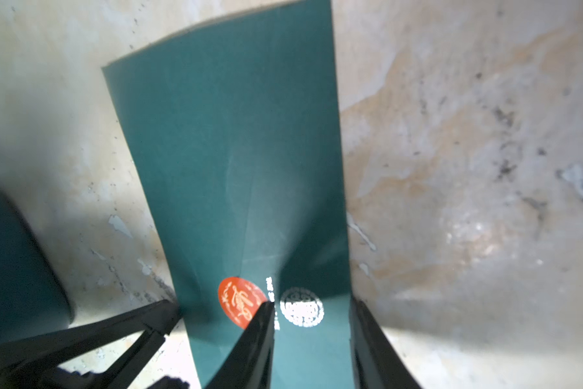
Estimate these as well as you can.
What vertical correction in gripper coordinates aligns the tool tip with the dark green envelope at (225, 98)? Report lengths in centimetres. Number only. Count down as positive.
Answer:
-8.0
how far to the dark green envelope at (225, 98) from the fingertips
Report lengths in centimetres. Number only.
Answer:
9.0
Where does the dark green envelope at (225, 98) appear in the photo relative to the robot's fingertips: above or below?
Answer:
above
